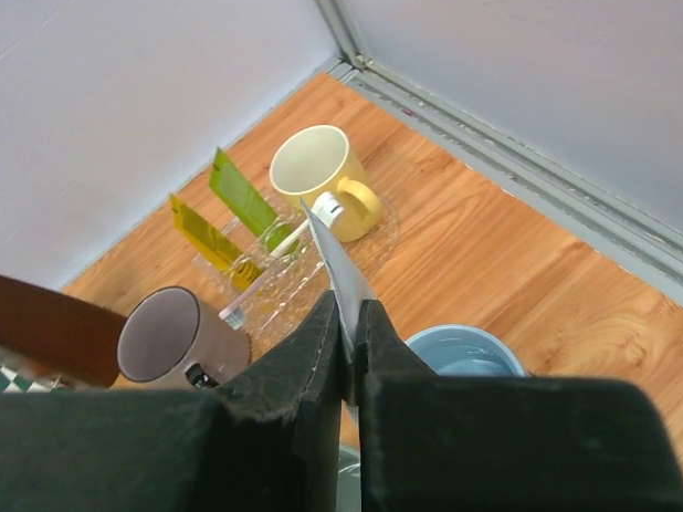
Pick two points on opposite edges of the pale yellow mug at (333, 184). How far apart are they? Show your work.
Physical size ≈ 11.6 cm
Endpoints: (288, 139), (373, 224)
Size in the image = √((373 − 288)² + (224 − 139)²) = 120 px
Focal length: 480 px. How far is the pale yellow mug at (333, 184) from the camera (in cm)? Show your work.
Depth = focal length × physical size ÷ size in the image = 480 × 11.6 ÷ 120 = 46.4 cm
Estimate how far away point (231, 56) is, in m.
0.630
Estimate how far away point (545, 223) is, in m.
0.432
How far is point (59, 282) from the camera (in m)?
0.654
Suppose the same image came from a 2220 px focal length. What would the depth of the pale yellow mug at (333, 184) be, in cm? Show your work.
Depth = focal length × physical size ÷ size in the image = 2220 × 11.6 ÷ 120 = 214.6 cm
